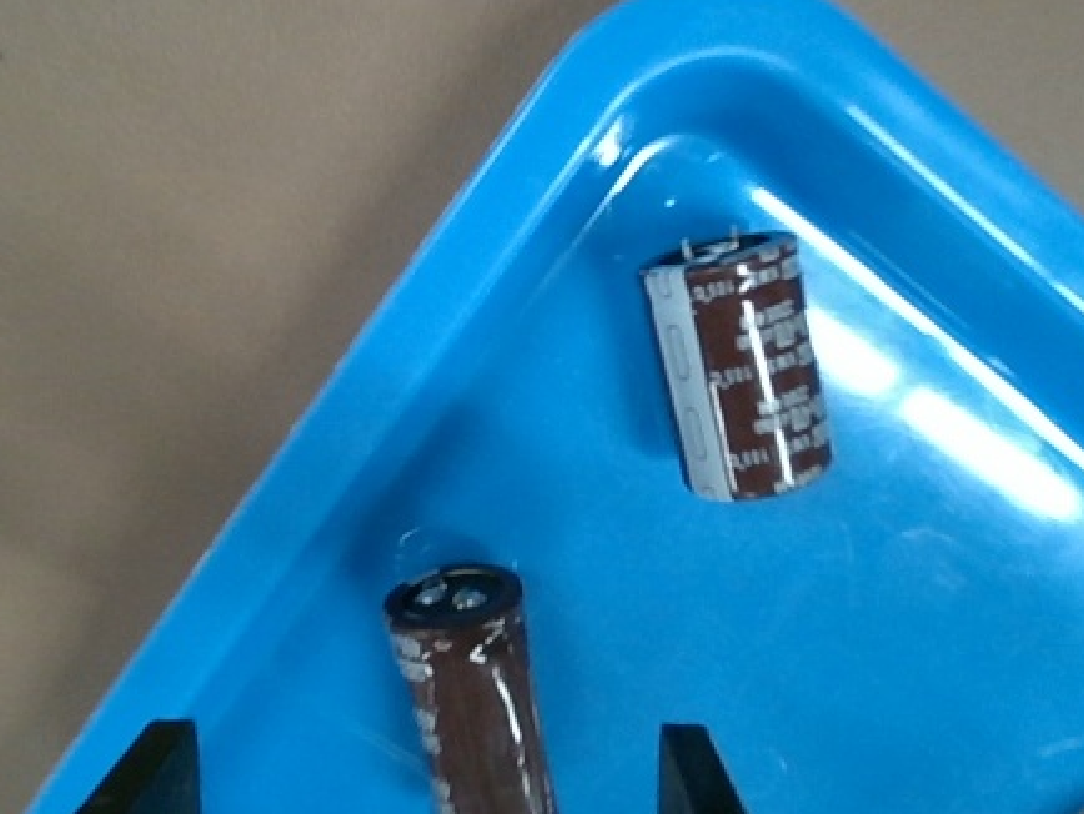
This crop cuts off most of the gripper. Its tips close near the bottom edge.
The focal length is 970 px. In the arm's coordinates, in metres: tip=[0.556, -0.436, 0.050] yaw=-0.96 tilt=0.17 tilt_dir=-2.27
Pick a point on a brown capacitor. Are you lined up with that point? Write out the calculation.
Brown capacitor: at (455, 620)
Where the gripper would land: (428, 700)
Gap right in the picture ≈ 0.006 m
Gap up in the picture ≈ 0.017 m
Picture right, in the arm's axes = (cos(yaw), sin(yaw)) = (cos(-0.96), sin(-0.96)) = (0.574, -0.819)
Picture up, in the arm's axes = (-sin(yaw), cos(yaw)) = (0.819, 0.574)
Move = gap right * picture right + gap up * picture up = 0.006 * (0.574, -0.819) + 0.017 * (0.819, 0.574) = (0.017, 0.005) m
Target = tip + move = (0.556, -0.436) + (0.017, 0.005) = (0.573, -0.431) m
Distance to move = sqrt(0.017^2 + 0.005^2) = 0.018 m
Lined up (within 0.02 m)? 0.018 < 0.02, so yes
